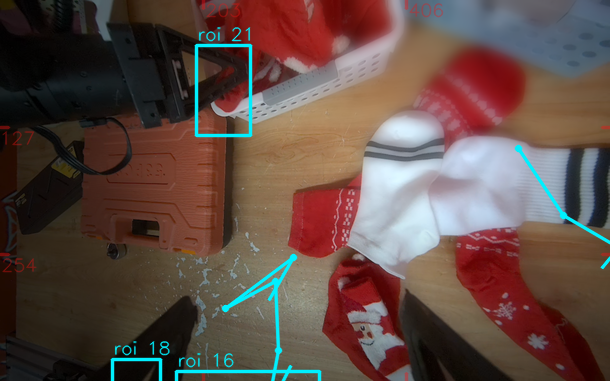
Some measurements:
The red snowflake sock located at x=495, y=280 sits 20 centimetres from the camera.
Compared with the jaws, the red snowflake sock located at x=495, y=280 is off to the right.
